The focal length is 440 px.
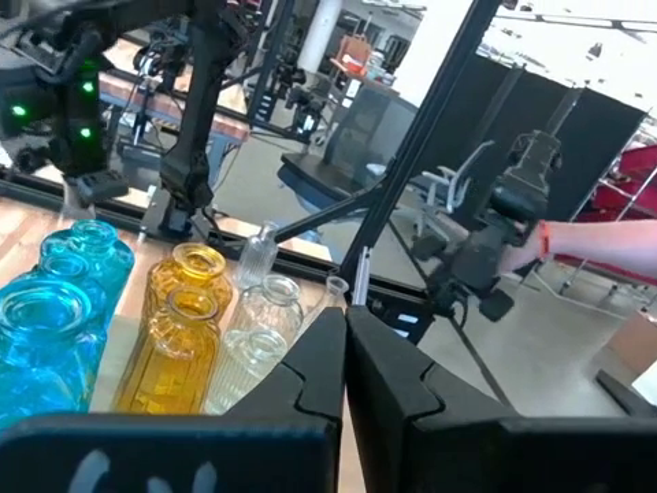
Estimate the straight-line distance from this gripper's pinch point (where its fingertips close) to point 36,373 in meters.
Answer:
0.19

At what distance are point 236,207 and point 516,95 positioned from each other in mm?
2545

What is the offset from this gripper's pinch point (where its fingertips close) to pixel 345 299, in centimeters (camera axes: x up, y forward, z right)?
(-8.9, 81.3, 2.9)

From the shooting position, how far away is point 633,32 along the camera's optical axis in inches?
147.23

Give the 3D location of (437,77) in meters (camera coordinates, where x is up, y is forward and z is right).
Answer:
(0.293, 0.780, 0.188)

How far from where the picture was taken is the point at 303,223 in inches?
33.98

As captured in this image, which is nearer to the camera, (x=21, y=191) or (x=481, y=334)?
(x=21, y=191)

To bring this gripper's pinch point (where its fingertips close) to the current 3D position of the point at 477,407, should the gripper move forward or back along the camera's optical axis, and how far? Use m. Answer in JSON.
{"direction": "back", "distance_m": 0.049}

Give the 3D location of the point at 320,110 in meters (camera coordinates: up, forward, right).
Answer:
(0.591, 1.933, -0.035)

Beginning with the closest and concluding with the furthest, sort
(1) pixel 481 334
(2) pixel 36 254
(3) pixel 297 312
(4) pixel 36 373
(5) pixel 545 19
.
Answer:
1. (4) pixel 36 373
2. (3) pixel 297 312
3. (2) pixel 36 254
4. (1) pixel 481 334
5. (5) pixel 545 19

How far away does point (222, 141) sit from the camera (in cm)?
177.6

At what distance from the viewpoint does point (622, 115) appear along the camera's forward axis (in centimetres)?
361.6

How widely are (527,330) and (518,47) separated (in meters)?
2.71

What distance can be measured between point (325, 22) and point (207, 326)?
488.3 centimetres

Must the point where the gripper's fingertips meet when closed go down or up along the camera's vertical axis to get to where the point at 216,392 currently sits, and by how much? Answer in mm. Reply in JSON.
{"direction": "down", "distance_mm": 93}

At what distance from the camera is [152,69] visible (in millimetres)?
1616

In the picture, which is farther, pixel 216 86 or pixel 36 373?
pixel 216 86

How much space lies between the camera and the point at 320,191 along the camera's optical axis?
2475 mm

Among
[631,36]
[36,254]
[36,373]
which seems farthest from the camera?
[631,36]

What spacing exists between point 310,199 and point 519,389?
162.0 cm

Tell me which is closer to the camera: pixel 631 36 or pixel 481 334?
pixel 481 334

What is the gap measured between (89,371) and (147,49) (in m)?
1.65

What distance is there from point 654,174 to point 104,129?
452.5 centimetres

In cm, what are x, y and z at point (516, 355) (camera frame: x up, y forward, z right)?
(-71.0, 293.5, 122.2)

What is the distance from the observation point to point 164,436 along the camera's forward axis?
34 mm

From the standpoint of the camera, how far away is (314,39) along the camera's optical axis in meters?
4.63

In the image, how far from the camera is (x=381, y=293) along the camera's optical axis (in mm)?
977
